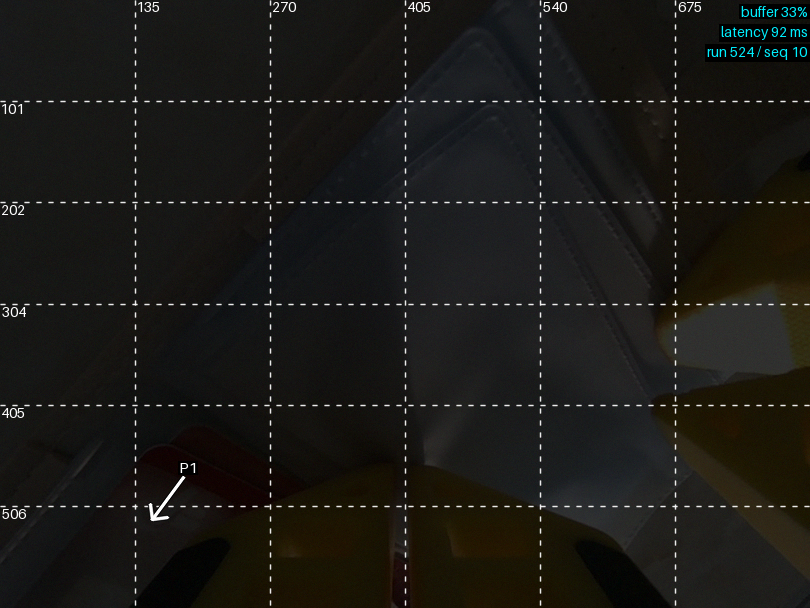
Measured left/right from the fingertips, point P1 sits 4cm to the left.
